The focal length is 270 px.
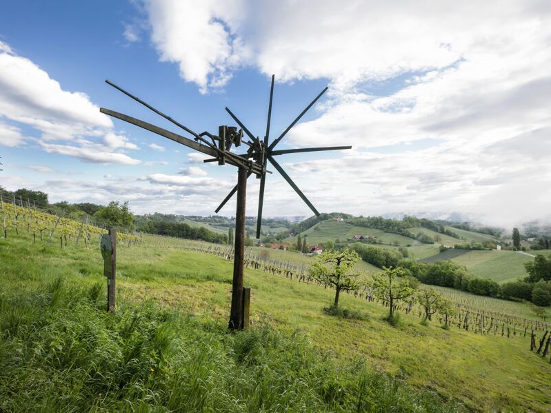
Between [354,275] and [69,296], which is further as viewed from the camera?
[354,275]

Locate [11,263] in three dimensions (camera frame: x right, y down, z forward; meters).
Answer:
(-8.69, 1.89, 8.51)

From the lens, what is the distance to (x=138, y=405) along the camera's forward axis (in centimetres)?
307

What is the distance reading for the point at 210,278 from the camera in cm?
1987

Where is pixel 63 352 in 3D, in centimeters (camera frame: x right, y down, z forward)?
(-287, 198, 353)

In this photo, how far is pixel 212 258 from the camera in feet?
120

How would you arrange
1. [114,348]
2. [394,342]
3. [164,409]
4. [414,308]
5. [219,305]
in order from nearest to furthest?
[164,409], [114,348], [219,305], [394,342], [414,308]

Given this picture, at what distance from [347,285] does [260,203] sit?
18402 mm

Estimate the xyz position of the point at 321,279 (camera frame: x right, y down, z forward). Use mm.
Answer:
(4067, 6654, 24618)

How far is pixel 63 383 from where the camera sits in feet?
10.4

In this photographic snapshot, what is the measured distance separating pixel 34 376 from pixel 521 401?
1676 cm

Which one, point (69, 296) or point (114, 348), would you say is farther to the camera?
point (69, 296)

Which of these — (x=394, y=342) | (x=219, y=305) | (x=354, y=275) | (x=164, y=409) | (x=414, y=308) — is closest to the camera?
(x=164, y=409)

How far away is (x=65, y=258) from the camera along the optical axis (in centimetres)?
1280

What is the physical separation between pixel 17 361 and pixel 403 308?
50261mm

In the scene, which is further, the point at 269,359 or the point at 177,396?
the point at 269,359

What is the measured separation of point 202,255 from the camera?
3901 cm

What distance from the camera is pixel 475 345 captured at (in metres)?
24.7

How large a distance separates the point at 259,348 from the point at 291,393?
1.91 m

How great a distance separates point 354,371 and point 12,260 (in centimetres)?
1162

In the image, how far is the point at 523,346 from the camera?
33550 millimetres

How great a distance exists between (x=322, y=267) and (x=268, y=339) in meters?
16.9

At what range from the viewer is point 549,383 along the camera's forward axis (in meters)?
17.5
